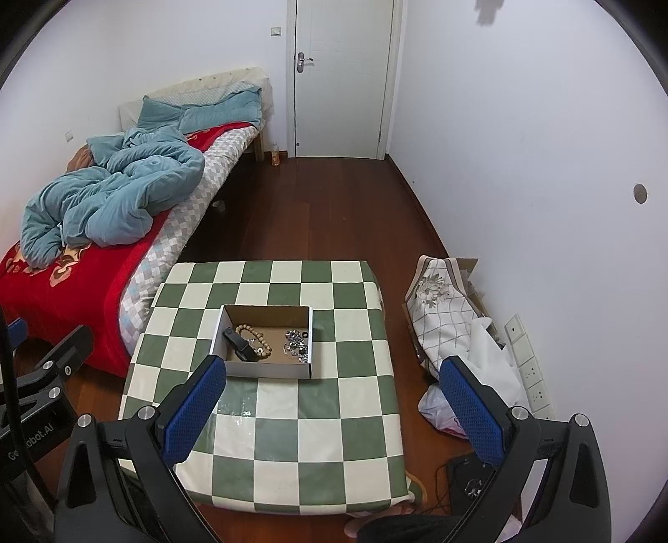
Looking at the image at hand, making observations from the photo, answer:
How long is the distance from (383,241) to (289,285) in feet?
3.247

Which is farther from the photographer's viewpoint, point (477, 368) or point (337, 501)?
point (477, 368)

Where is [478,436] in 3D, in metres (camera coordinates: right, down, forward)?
(0.053, 0.055, 0.070)

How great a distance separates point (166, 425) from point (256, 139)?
2.501 meters

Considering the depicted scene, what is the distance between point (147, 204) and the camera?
623mm

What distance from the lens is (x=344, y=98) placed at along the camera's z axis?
6.111ft

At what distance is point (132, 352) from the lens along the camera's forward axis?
0.537 meters

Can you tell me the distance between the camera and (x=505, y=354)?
0.715 m

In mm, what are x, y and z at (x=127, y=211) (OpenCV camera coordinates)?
(-602, -213, 559)

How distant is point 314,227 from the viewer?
1.543 meters

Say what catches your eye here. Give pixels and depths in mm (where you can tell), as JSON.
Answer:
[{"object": "green-and-white checkered table", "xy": [292, 417], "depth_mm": 416}, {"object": "wooden bead bracelet", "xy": [254, 336]}, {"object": "shallow cardboard box", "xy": [262, 369], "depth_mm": 434}]

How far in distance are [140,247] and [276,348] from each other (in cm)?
56.1

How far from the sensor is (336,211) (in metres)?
1.670

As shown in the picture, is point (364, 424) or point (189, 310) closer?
point (364, 424)

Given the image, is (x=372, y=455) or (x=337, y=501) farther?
(x=372, y=455)

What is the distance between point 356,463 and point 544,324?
0.704 meters

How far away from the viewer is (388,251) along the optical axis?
4.700 ft

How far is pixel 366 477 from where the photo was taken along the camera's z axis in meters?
0.346
